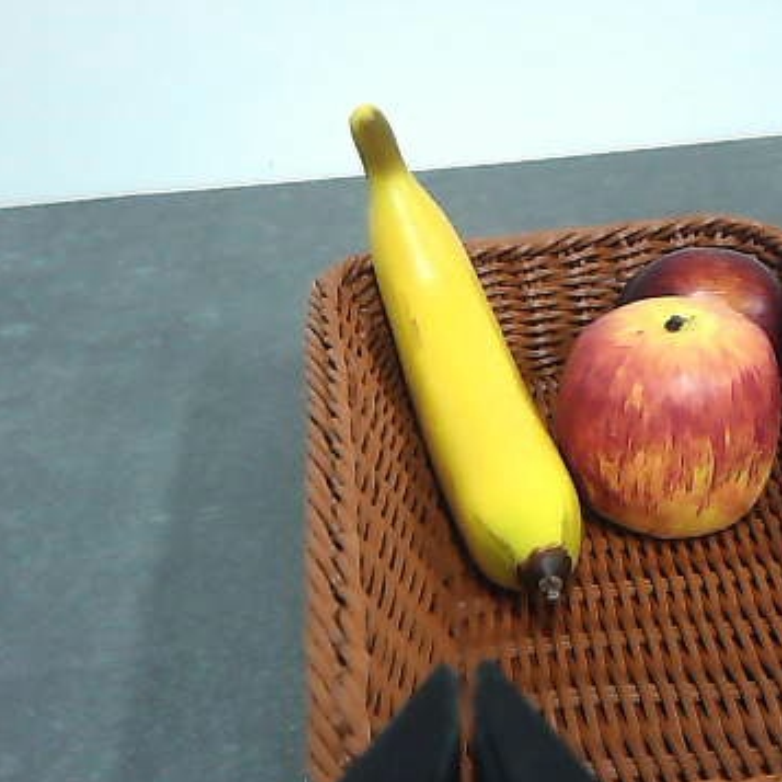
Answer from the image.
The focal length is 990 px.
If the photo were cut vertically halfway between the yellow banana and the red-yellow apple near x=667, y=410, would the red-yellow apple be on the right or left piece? right
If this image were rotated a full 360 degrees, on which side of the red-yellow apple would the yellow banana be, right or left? left
